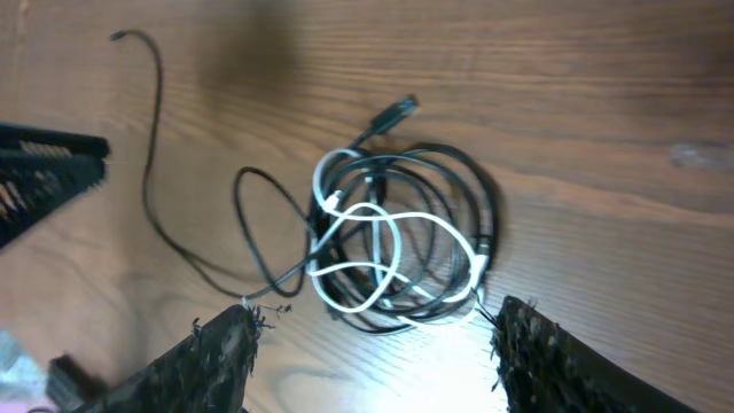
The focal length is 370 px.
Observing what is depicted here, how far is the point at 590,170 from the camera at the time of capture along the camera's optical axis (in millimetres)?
236

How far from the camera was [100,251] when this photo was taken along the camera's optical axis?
55.7 cm

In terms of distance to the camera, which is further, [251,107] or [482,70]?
[251,107]

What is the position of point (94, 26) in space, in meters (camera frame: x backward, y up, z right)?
(-0.584, 0.282, -0.427)

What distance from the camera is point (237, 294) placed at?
0.400m

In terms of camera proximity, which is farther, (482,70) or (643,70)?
(482,70)

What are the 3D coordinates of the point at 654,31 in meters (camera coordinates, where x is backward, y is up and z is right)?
(-0.221, 0.104, 0.174)

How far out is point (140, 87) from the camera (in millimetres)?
508

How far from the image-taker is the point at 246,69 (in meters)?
0.401

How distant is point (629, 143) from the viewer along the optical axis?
22.6 cm

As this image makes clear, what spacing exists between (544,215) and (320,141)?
0.200 meters

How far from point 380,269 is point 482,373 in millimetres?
107

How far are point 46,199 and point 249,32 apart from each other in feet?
0.850

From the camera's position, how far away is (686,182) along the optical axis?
212 millimetres

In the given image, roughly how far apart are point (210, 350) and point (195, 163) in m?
0.412

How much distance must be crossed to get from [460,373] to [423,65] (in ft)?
0.782

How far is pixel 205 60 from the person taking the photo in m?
0.438

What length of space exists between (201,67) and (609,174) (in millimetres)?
431

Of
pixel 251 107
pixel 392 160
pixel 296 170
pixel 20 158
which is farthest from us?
pixel 251 107

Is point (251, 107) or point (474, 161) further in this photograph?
point (251, 107)

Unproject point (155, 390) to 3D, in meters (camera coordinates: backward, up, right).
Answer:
(-0.058, -0.029, -0.033)

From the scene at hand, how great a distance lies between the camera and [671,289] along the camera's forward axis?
0.214 metres

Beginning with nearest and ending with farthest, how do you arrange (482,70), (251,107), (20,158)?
(20,158)
(482,70)
(251,107)
